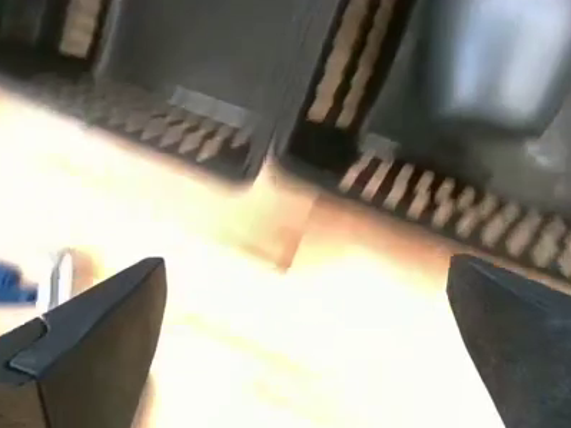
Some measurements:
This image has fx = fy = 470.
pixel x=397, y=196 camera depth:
13.5 centimetres
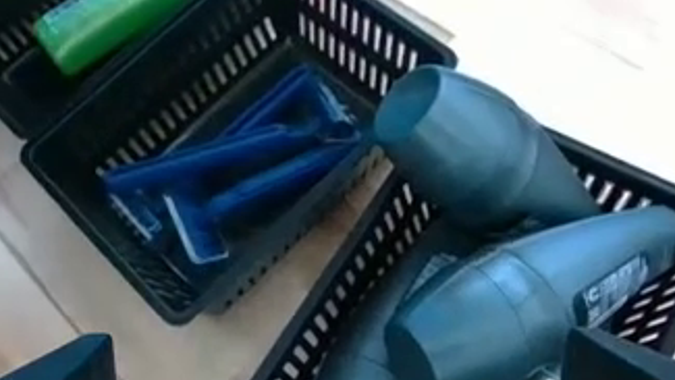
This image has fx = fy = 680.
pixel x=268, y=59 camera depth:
35.4 centimetres
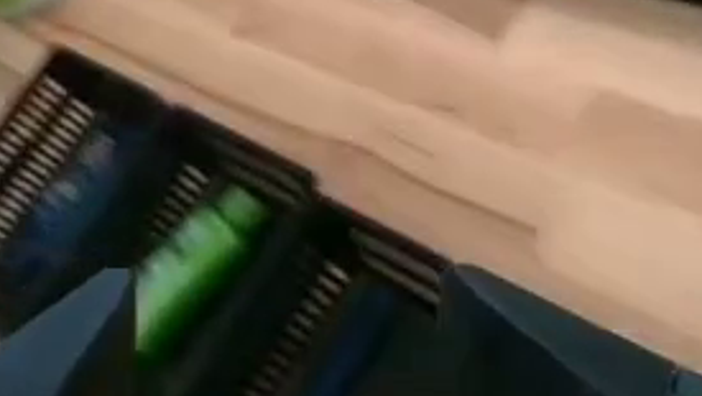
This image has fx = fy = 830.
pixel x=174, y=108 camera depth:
43.1 centimetres
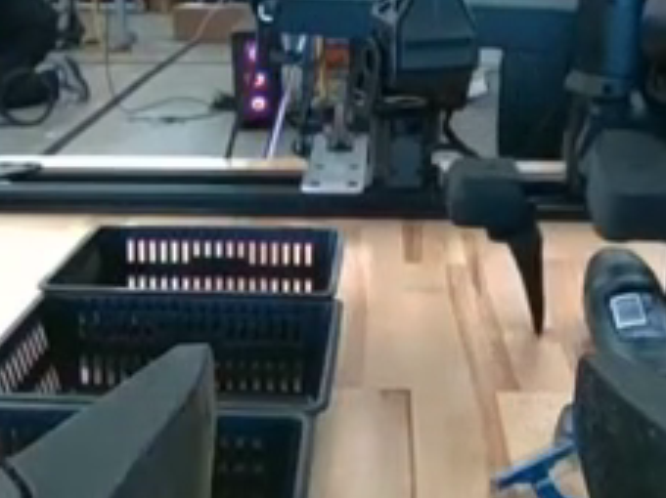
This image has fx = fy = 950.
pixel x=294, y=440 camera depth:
38.4 centimetres
